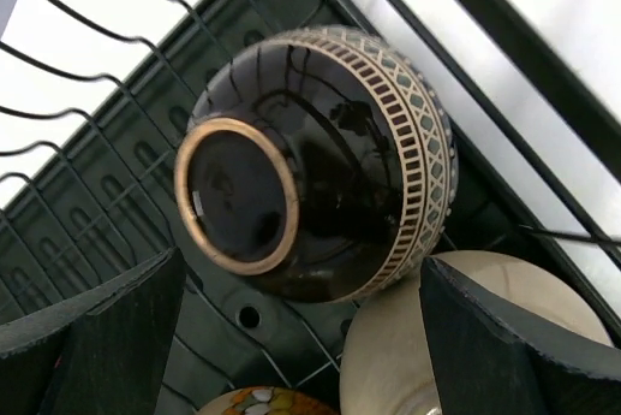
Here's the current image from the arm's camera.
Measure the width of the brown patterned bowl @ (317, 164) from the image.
About 9.6 cm, judging by the image.
